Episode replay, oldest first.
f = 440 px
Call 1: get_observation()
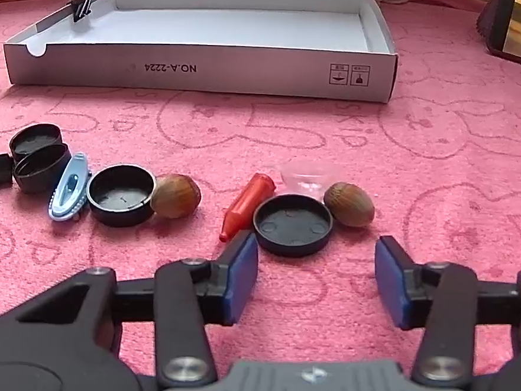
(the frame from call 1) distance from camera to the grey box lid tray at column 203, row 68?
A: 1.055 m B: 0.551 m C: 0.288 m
C: 0.288 m
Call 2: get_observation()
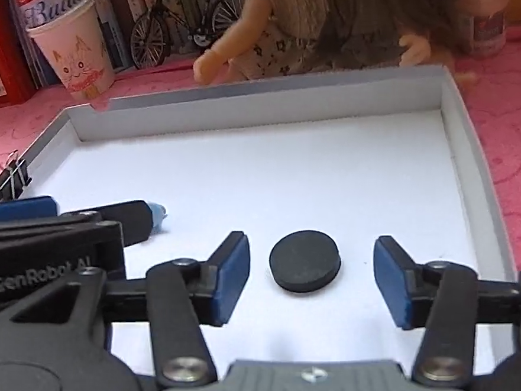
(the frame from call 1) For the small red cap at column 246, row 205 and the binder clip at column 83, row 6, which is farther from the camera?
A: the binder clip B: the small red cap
A: the binder clip
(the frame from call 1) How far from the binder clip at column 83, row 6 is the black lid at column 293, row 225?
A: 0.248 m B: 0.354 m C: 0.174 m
B: 0.354 m
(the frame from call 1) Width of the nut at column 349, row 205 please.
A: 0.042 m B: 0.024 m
B: 0.024 m
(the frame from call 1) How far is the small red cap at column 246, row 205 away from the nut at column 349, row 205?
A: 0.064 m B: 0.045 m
B: 0.045 m
